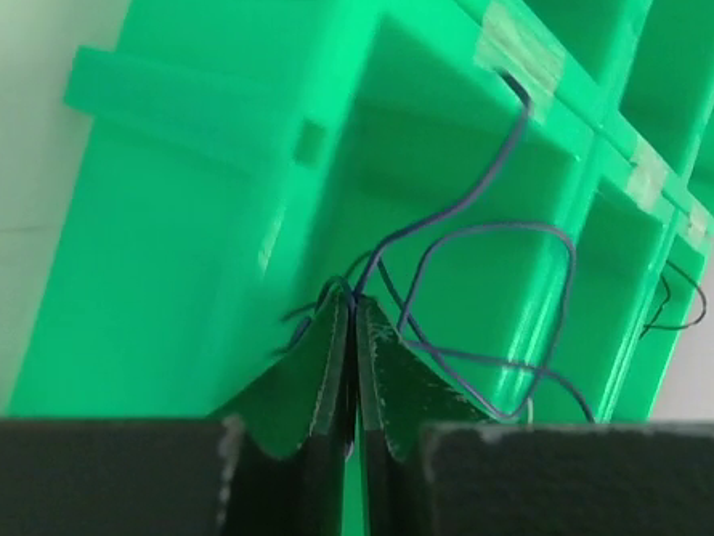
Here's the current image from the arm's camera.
Q1. How far from the camera would you say the surface at 263,398 is?
A. 169 mm
B. 86 mm
C. 44 mm
A1. B

Q2. How far apart, point to point, are the surface at 446,66 and the surface at 263,398?
A. 87 mm
B. 139 mm
C. 222 mm
D. 355 mm
A2. A

Q3. What distance is the surface at 243,66 from the camera at?
A. 214 mm
B. 125 mm
A3. B

Q4. Is the surface at 446,66 set back farther from the camera than the surface at 389,87?
A. No
B. Yes
A4. A

Q5. Checking: how far is the surface at 193,214 from my camera right now?
A. 129 mm
B. 86 mm
C. 195 mm
A5. A

Q6. quick q: the surface at 448,369 farther from cam than the surface at 708,337?
A. Yes
B. No
A6. B

Q7. The surface at 243,66 from the surface at 708,337, distance?
A. 716 mm
B. 1452 mm
A7. A

Q8. What's the length of the vector from the surface at 448,369 to the surface at 389,87?
A. 38 mm
B. 82 mm
A8. B

